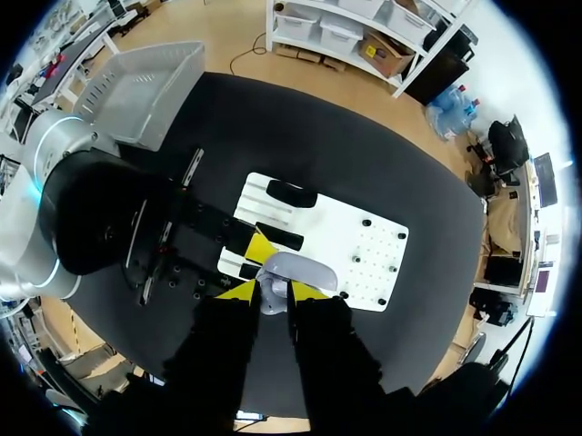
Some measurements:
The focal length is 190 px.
Q: Depth check: is the point at x=230, y=149 in front of the point at x=277, y=82 from the camera's point of view?
A: yes
Q: Tell me the distance from the viewpoint to the point at x=376, y=114. I need it in meters. Tell me briefly.
A: Roughly 1.19 m.
Q: how about the point at x=344, y=59, is it farther than 0.6 m from the camera
A: yes
Q: For the log: distance between the point at x=165, y=97 and the point at x=376, y=114 (meters)? Tell me briefly.
A: That's roughly 1.43 m.
Q: I'd like the distance from the camera to the point at x=247, y=61. I need it in meters. Tell me briefly.
A: It's about 1.17 m away.
Q: I want to know how far the point at x=235, y=262 is from the point at x=230, y=149. I need it in meters. Tell me briefly.
A: Roughly 0.18 m.
